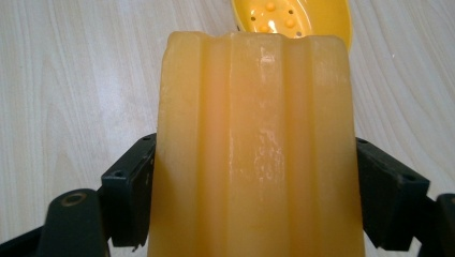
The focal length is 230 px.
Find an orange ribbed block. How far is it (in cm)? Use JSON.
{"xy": [252, 145], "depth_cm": 7.6}
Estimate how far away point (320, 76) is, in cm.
8.1
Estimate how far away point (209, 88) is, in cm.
8.1
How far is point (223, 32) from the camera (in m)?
0.215
